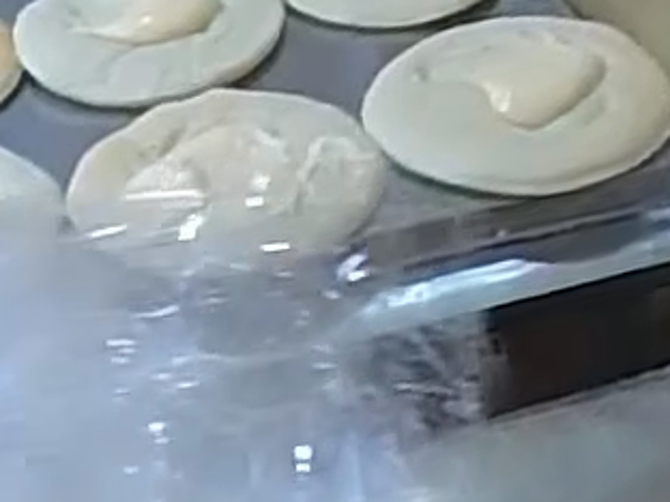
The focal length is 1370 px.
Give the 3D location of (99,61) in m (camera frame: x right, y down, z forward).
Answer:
(-0.178, -0.144, 1.029)

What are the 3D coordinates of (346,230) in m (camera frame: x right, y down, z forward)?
(0.007, -0.013, 0.864)

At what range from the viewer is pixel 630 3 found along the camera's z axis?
3.446 ft

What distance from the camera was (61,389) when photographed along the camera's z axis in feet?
1.588

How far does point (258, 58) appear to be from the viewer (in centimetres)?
102.3

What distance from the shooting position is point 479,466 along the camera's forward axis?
794 millimetres

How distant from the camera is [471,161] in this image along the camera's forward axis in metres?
0.899

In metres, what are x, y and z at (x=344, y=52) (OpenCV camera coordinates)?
(0.006, -0.150, 1.040)

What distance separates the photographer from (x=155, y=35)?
1.044m

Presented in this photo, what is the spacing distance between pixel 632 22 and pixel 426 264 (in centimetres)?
30.0

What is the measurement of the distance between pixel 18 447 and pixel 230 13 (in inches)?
25.50

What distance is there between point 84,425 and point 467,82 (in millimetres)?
538

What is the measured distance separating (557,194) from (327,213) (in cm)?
14.7

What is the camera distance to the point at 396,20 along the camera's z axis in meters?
1.069

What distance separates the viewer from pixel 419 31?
41.58 inches

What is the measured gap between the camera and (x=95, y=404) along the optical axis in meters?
0.487
